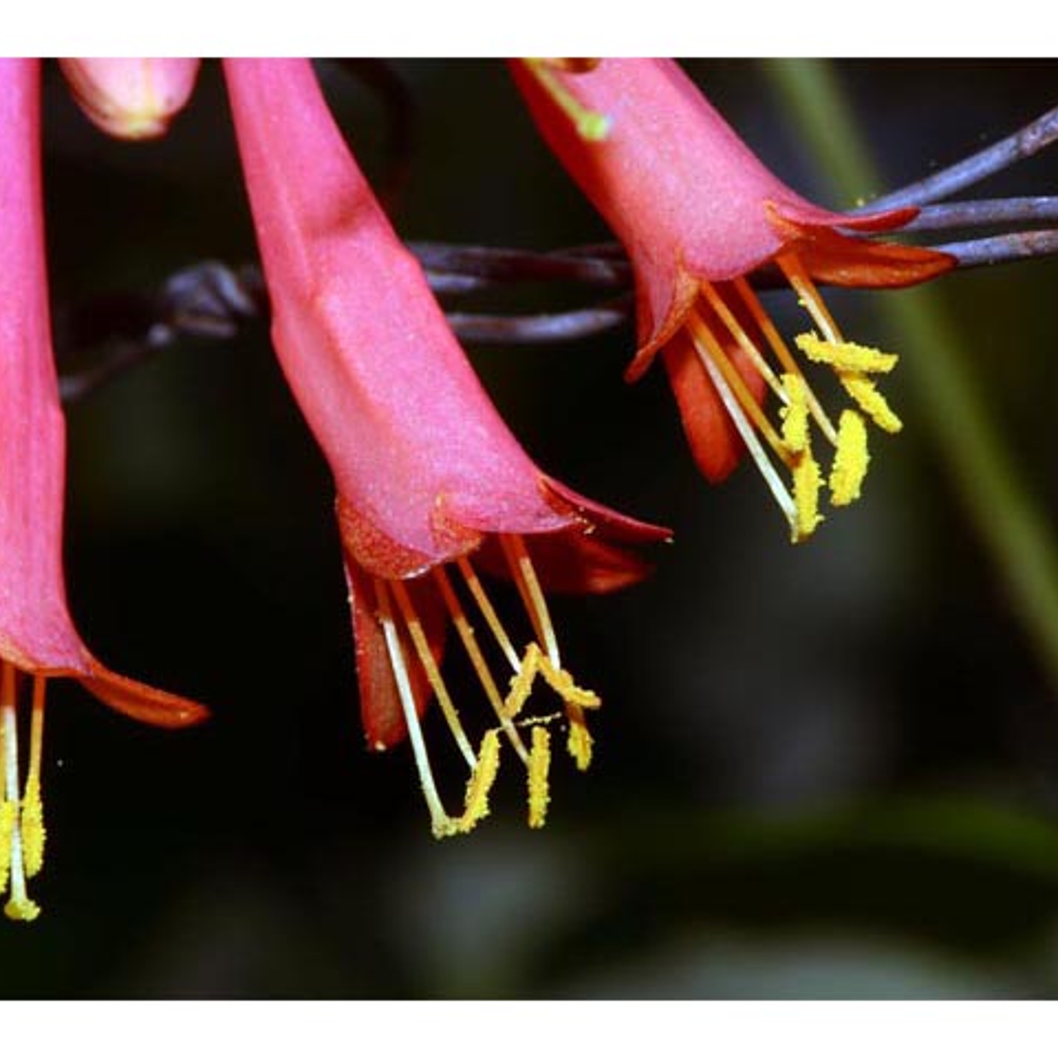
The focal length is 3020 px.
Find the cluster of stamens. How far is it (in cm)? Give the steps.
Location: (497, 699)
Opposite edges: (455, 563), (530, 825)
Size in pixels = √((530 - 455)² + (825 - 563)²) = 273 px
Actual size ≈ 1.1 cm
Distance from the camera = focal length × actual size / size in pixels = 3020 × 1.1 / 273 = 12.2 cm
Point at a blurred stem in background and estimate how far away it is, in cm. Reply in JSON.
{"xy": [968, 430], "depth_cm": 17.3}
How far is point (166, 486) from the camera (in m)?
0.201
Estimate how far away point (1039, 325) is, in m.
0.208
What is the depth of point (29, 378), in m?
0.125
